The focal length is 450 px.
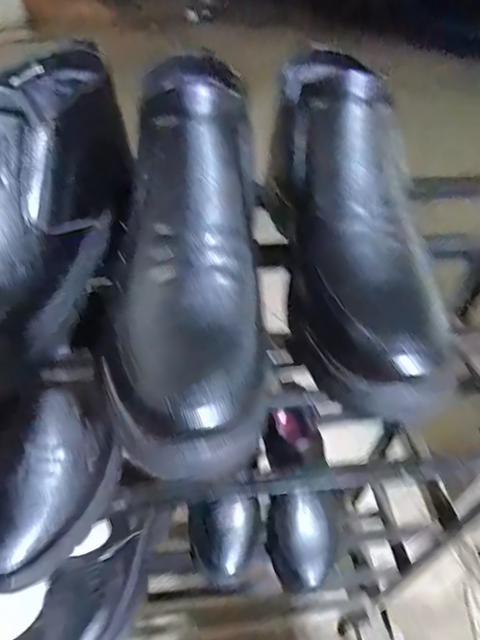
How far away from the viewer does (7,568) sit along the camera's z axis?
0.380 metres

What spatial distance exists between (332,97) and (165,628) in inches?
43.15

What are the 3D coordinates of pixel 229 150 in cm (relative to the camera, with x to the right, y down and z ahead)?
(-0.6, -10.1, 27.0)

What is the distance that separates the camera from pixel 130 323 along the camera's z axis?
26.7 centimetres

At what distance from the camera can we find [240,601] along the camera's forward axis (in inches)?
40.92

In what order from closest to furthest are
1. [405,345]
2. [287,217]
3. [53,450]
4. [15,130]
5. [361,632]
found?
[405,345] < [15,130] < [287,217] < [53,450] < [361,632]

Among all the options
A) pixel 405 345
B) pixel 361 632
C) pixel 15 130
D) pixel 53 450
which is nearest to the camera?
pixel 405 345

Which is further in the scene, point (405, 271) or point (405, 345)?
point (405, 271)

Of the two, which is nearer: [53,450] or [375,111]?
[375,111]

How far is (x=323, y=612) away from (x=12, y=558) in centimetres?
88.3

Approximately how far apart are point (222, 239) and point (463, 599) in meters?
1.258

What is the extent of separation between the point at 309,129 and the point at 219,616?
1.093 metres

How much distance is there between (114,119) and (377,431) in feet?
2.304

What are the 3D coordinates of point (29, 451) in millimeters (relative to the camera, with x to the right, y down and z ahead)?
(-189, 118, 407)

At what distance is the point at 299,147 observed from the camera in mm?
306

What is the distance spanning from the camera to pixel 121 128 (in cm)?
32.3

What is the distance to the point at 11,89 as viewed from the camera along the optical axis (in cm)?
26.7

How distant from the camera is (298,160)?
0.309m

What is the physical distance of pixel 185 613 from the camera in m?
1.034

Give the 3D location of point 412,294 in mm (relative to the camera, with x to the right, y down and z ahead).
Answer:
(108, -16, 283)

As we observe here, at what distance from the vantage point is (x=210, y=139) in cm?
25.8

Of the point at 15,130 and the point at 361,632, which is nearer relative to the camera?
the point at 15,130

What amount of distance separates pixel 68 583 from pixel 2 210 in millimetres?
413
